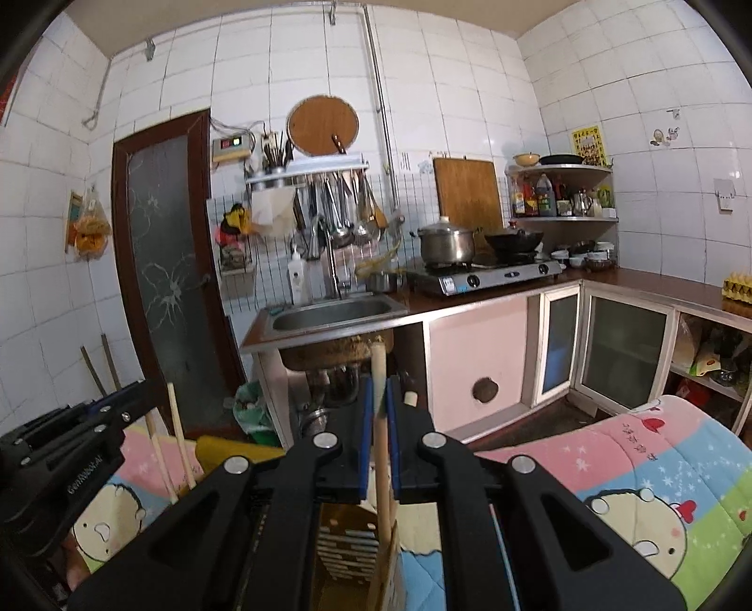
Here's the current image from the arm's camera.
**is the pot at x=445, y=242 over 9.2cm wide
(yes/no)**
Yes.

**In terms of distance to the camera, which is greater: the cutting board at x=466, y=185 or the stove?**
The cutting board.

